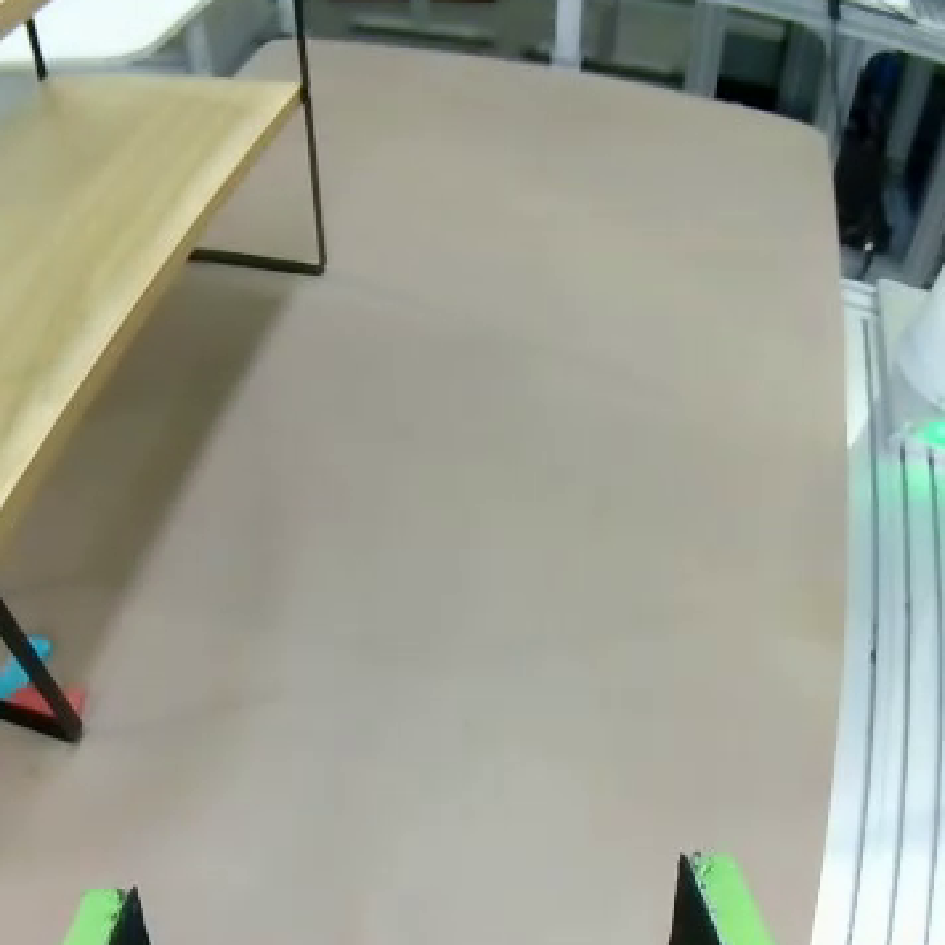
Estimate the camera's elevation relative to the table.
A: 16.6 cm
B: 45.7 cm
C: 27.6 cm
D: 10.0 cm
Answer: B
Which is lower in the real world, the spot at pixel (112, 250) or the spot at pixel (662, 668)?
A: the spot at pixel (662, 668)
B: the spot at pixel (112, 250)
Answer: A
